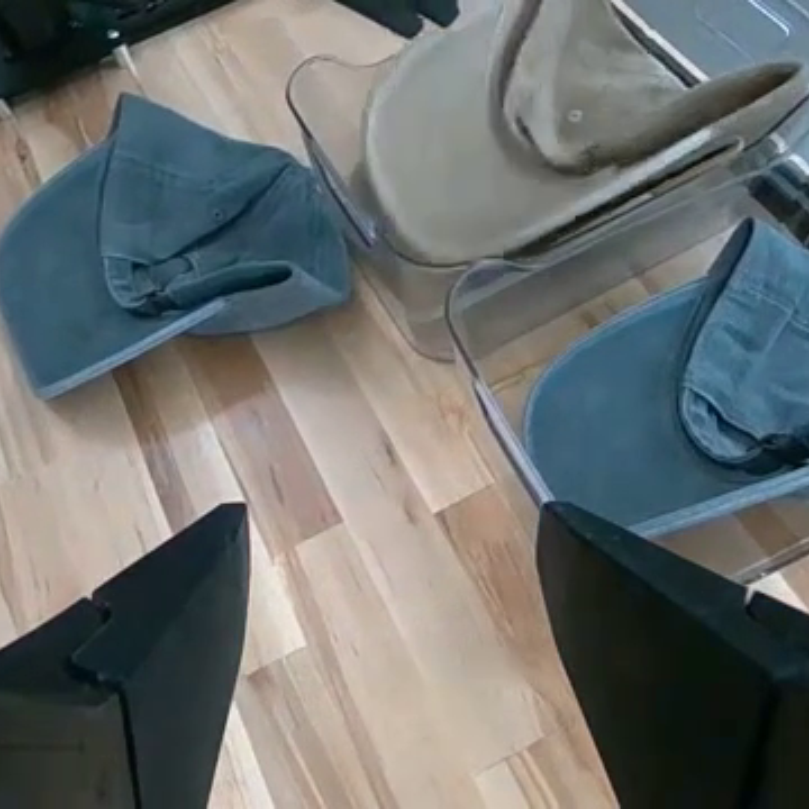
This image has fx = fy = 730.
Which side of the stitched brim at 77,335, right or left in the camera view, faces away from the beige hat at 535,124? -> left
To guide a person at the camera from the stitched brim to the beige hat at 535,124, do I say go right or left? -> right
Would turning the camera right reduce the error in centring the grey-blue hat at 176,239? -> no
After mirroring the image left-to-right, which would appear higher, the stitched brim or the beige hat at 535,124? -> the beige hat
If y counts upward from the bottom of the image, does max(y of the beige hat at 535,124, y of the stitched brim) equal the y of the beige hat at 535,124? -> yes
